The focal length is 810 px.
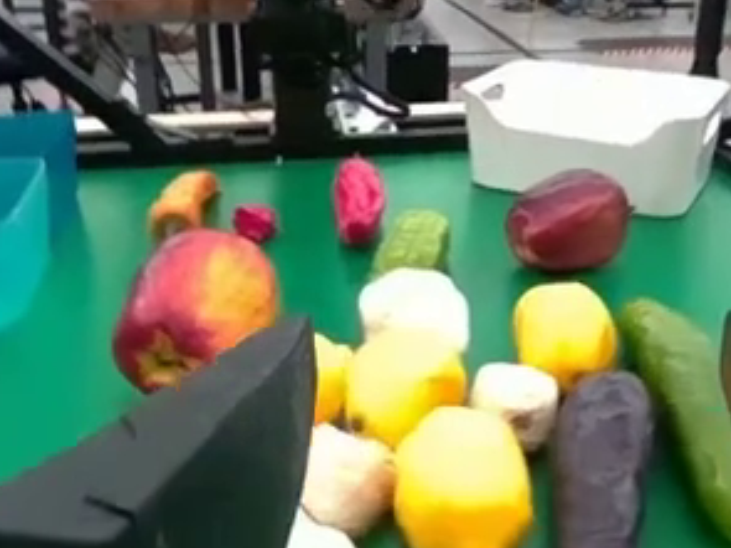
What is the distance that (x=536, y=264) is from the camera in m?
0.523

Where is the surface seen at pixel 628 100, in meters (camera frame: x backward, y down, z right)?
(-0.716, -0.162, 0.246)

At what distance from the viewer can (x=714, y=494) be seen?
30.6 cm

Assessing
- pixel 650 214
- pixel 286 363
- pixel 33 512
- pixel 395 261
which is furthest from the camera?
pixel 650 214

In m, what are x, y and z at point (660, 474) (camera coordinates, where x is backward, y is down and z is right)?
(-0.346, 0.088, 0.130)

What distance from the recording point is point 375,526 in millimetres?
329

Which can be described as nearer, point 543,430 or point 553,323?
point 543,430

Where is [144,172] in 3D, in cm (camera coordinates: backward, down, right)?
(-77.7, -9.8, -20.8)

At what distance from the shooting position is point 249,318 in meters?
0.401

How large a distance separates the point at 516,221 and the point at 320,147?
293mm

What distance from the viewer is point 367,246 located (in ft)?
1.947

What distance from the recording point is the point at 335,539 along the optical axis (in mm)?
295

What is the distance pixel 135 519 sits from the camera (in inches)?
2.40

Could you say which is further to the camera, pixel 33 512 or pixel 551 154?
pixel 551 154

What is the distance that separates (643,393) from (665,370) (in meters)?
0.023

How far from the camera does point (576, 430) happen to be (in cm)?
32.9

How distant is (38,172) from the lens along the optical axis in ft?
1.812

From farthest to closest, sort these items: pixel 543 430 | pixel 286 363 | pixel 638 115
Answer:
pixel 638 115 > pixel 543 430 > pixel 286 363

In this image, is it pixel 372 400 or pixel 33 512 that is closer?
pixel 33 512

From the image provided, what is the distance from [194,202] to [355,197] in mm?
127

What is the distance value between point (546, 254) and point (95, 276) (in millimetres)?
311

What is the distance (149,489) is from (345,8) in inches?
26.67

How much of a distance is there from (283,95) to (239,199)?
0.114 metres
